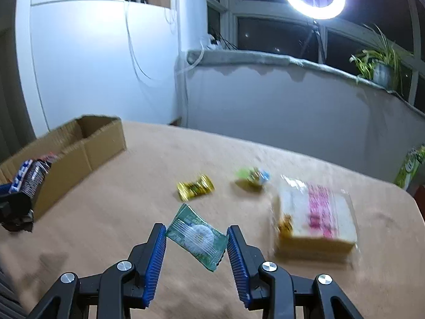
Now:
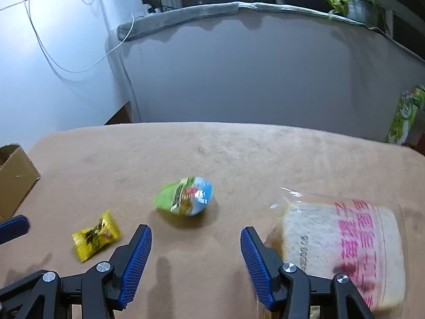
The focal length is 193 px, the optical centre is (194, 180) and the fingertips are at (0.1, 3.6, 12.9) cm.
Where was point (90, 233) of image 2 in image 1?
[192, 184]
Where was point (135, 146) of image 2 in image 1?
[212, 146]
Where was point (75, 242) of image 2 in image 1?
[180, 188]
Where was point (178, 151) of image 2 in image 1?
[243, 155]
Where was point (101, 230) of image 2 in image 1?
[201, 183]
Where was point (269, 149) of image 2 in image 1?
[298, 166]
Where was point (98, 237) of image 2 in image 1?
[198, 187]
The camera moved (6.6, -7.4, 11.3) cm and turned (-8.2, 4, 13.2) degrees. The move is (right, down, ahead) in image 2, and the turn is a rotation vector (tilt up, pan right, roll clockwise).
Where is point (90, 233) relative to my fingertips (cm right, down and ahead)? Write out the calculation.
Match in image 1: (192, 184)
Lens distortion: too large to triangulate
Estimated depth ≈ 14.6 cm
Right of the camera ≈ -9.0 cm
Down from the camera ≈ 4.6 cm
From the fingertips = (right, down, depth) − fingertips = (-9.0, 4.6, 14.6) − (0.1, 3.6, 12.9) = (-9.1, 1.0, 1.7) cm
Would closing now pinch that exact spot? no
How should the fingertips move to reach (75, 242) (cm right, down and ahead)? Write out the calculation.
Match in image 1: (180, 188)
Lens distortion: too large to triangulate
Estimated depth ≈ 14.0 cm
Right of the camera ≈ -10.4 cm
Down from the camera ≈ 5.5 cm
From the fingertips = (right, down, depth) − fingertips = (-10.4, 5.5, 14.0) − (0.1, 3.6, 12.9) = (-10.5, 1.9, 1.1) cm
Would closing now pinch that exact spot? no
